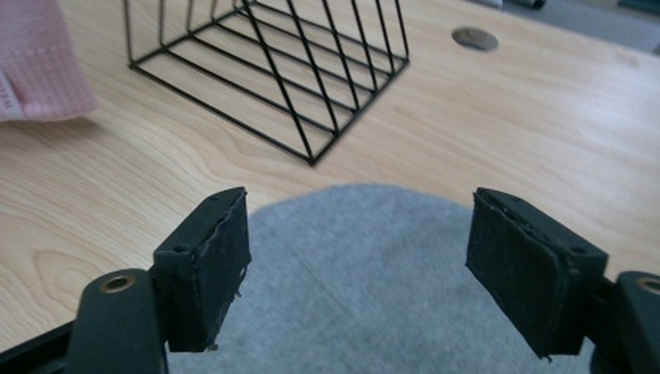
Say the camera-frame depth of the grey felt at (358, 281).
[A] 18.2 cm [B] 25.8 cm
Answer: A
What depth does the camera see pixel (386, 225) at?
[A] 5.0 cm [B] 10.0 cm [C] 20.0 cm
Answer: C
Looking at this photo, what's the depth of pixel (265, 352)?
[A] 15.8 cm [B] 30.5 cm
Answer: A
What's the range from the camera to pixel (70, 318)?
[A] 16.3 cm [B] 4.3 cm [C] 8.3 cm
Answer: A
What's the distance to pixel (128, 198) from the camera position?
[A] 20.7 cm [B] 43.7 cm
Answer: A
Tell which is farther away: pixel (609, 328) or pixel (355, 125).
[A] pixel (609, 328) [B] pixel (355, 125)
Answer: B
